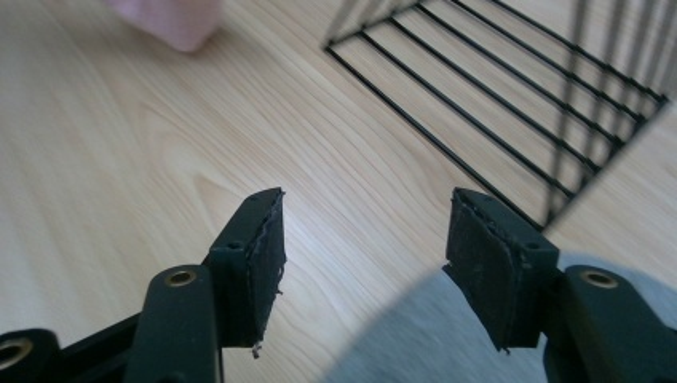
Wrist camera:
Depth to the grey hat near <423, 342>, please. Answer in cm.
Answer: 15.0cm.
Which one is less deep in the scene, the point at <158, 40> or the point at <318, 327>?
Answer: The point at <318, 327>.
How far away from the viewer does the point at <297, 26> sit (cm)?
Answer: 27.0cm.
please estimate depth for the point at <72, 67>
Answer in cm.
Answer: 23.9cm.
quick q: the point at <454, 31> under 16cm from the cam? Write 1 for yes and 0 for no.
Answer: 0
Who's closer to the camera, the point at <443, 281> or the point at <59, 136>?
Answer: The point at <443, 281>.
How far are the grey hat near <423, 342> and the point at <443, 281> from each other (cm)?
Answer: 3.0cm.
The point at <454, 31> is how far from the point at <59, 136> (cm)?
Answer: 28.4cm.
